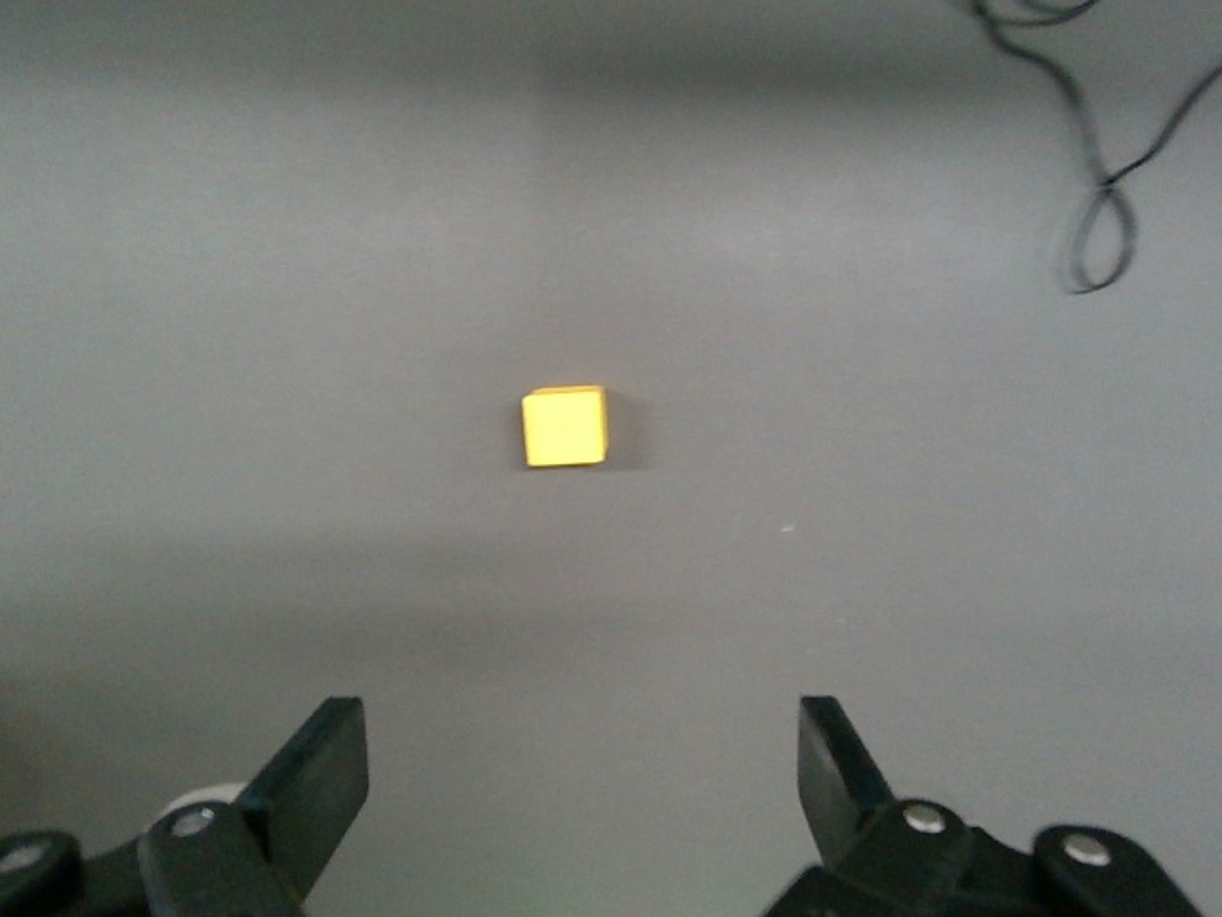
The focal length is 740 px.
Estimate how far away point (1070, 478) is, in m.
0.557
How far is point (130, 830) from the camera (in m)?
0.640
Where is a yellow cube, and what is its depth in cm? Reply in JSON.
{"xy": [562, 419], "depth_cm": 51.5}
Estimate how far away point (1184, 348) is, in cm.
53.7
